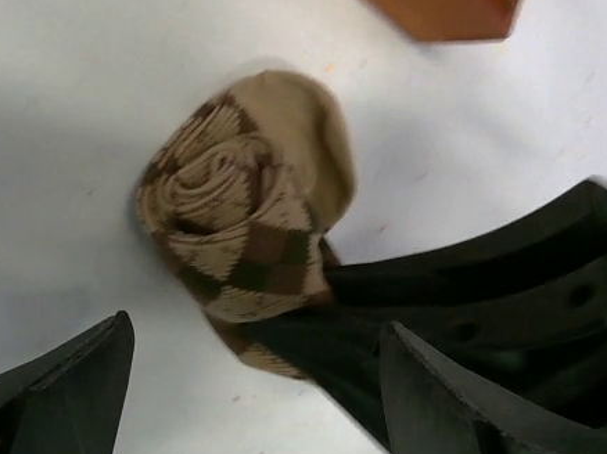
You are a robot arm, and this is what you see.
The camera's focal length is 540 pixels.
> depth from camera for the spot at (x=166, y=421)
~222 millimetres
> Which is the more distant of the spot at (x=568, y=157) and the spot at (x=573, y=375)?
The spot at (x=568, y=157)
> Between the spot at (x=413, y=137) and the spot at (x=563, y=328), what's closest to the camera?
The spot at (x=563, y=328)
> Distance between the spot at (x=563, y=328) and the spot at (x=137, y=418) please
~160 millimetres
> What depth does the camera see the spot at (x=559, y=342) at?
~138 millimetres
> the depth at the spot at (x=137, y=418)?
~211 millimetres
